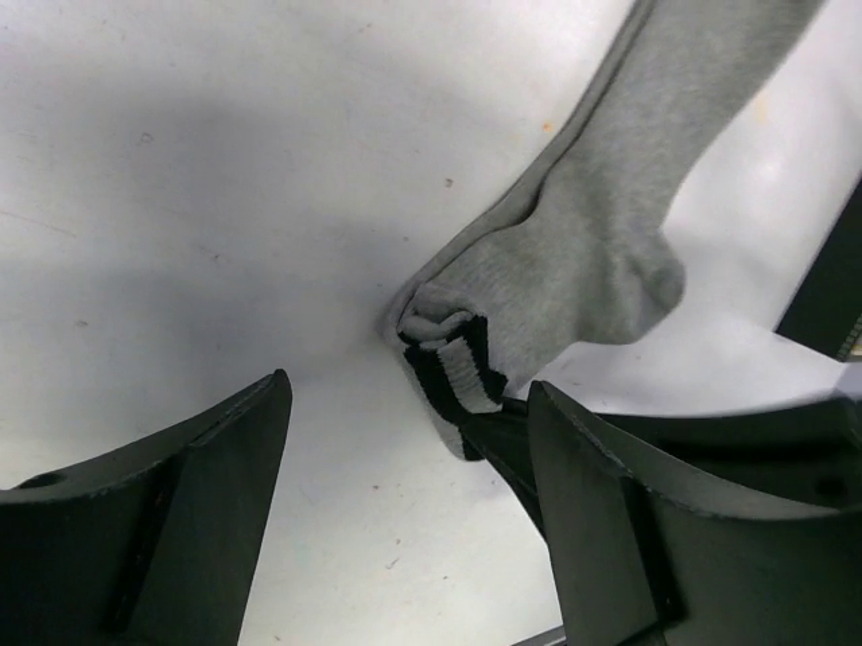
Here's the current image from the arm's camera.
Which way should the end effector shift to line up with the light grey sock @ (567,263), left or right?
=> For the light grey sock @ (567,263), it's right.
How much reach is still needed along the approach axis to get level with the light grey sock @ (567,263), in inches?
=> The light grey sock @ (567,263) is 3.1 inches ahead.
